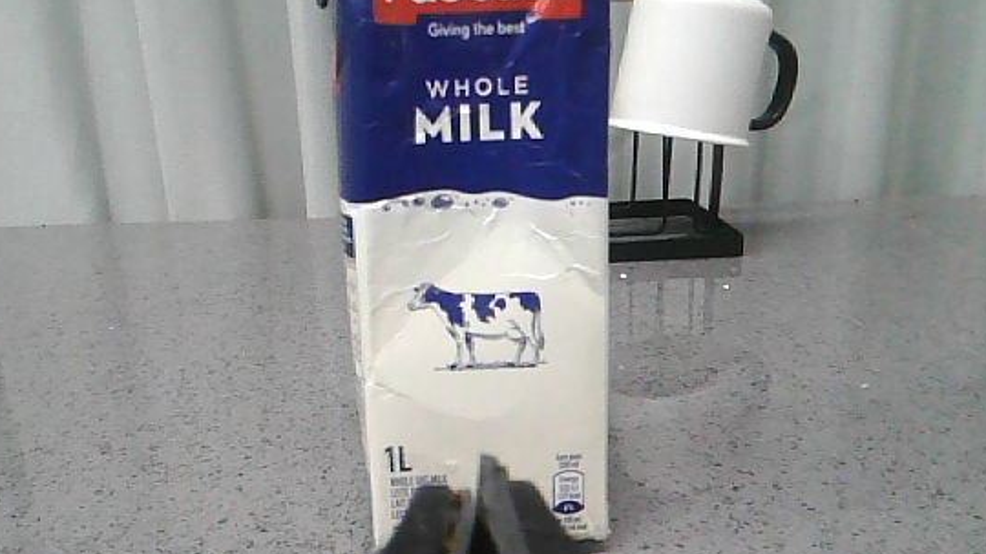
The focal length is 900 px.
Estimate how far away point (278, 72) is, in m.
0.744
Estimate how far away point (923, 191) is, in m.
0.776
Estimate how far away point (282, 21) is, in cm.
72.7
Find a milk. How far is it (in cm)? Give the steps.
Location: (473, 41)
Edges: (346, 239), (607, 239)
Apparent size = 607 − 346 = 261 px
True size ≈ 7.4 cm
Distance = focal length × true size ÷ apparent size = 900 × 7.4 ÷ 261 = 25.5 cm
